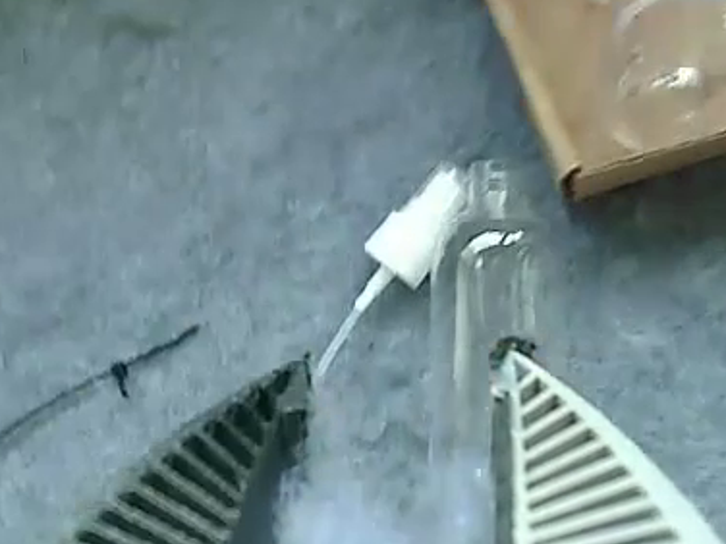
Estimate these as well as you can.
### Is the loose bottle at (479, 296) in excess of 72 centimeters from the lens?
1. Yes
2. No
2.

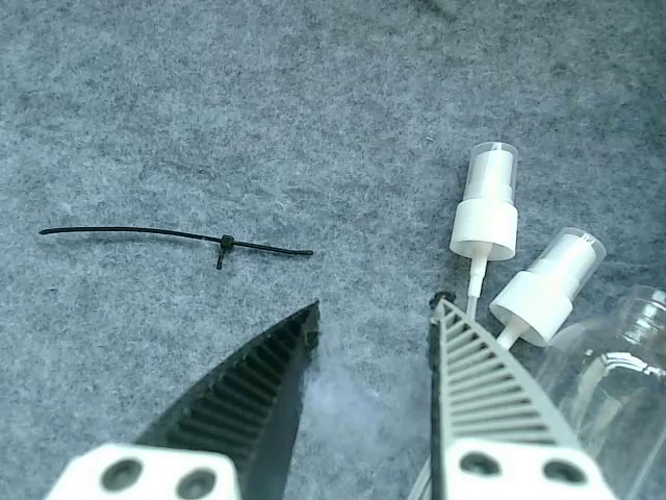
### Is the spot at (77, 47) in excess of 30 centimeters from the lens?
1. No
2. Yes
1.

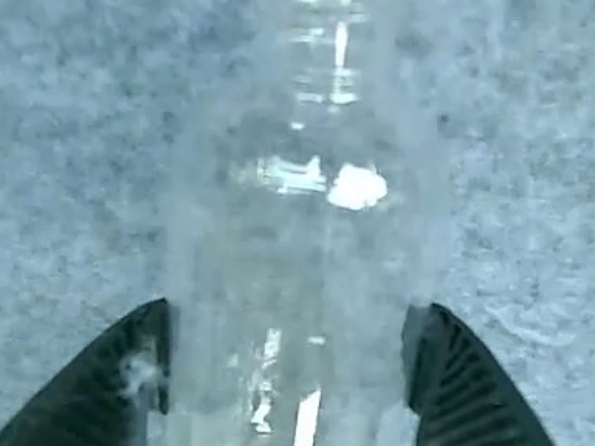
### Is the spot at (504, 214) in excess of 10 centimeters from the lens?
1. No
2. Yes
2.

